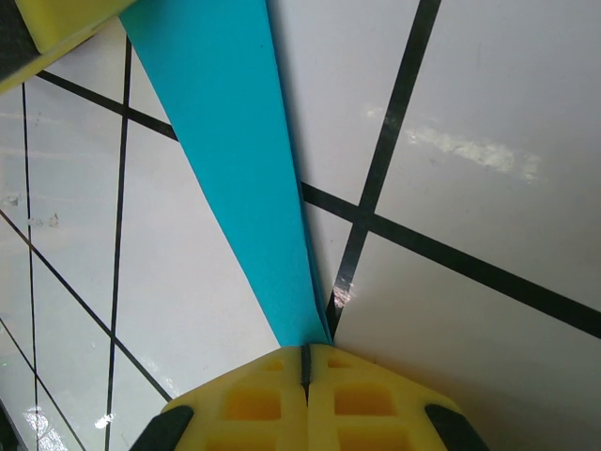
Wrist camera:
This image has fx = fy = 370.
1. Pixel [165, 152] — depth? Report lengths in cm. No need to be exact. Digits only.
12
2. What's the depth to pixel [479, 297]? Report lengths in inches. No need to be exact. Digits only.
3
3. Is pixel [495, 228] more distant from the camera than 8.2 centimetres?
No
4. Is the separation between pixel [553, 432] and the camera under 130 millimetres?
Yes
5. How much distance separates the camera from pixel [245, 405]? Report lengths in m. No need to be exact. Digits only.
0.07
